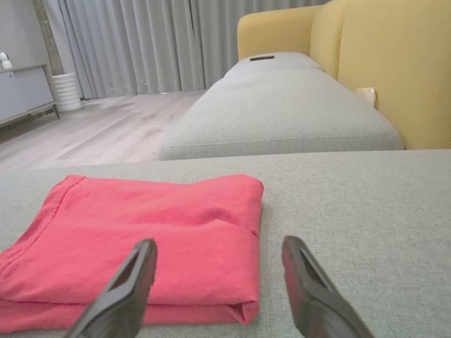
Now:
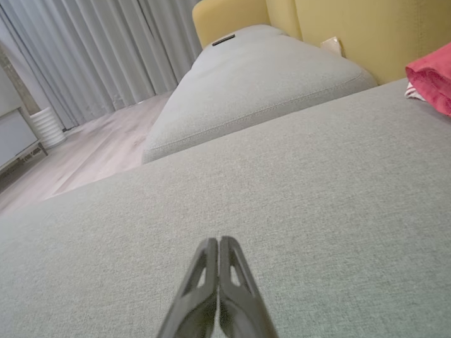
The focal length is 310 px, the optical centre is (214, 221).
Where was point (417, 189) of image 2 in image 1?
[439, 269]
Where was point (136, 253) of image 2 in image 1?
hidden
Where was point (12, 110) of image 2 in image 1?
[36, 66]
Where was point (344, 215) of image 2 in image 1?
[364, 276]
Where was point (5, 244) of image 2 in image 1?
[6, 204]
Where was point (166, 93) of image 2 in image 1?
[192, 92]
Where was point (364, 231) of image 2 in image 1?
[381, 297]
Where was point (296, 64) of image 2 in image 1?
[331, 104]
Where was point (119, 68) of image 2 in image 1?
[153, 55]
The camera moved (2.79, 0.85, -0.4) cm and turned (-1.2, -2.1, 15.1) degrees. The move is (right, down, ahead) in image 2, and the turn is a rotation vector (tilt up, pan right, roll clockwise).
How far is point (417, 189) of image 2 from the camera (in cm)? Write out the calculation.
Match in image 1: (439, 269)
Lens distortion: small
With the camera's turn undone = (439, 269) rotated by (1.2, 2.1, -15.1) degrees = (461, 200)
Shift in x = 461 - 417 = 44 px
Pixels from centre = 461 - 214 = 247 px
Depth = (focal length · move right - pixels from centre · move ahead) / shift = (310 · 2.79 - 247 · (-0.4)) / 44 = (864.9 - (-98.8)) / 44 = 963.7 / 44 = 21.9 cm
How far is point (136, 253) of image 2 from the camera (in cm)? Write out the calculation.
Match in image 1: hidden, so can't triangulate
Depth ≈ 27.1 cm
